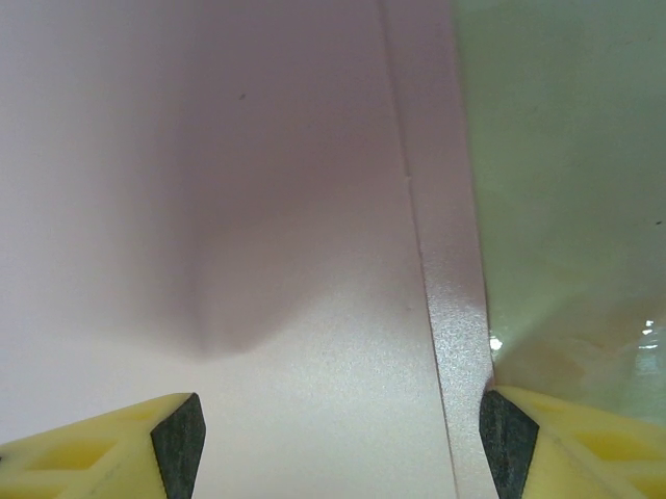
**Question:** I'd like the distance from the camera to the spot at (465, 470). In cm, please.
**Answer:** 10.1 centimeters or so.

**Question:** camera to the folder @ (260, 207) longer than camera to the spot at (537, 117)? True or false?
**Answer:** True

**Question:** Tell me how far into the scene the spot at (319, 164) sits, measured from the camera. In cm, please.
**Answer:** The camera is 8.1 centimeters from the spot at (319, 164).

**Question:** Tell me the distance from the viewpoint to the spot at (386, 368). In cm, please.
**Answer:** Looks like 9.6 centimeters.

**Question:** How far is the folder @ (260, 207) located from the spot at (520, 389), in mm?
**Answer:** Somewhere around 69 millimeters.

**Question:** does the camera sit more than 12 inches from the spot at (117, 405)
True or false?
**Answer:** False

